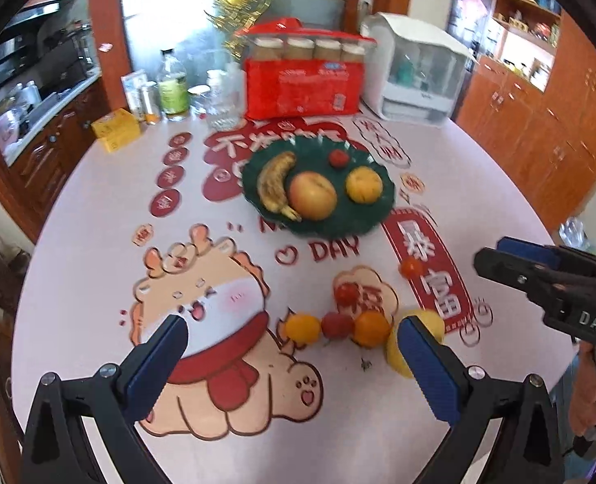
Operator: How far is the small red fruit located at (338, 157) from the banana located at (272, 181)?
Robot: ~13.5cm
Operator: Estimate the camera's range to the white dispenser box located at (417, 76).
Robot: ~48.1cm
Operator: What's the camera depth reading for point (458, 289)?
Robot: ~30.0cm
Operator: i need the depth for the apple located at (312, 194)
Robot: ~30.3cm
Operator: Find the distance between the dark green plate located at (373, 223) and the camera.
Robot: ~32.6cm
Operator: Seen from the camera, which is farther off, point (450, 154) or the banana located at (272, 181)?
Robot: point (450, 154)
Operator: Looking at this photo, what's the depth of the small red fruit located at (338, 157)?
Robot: ~40.2cm
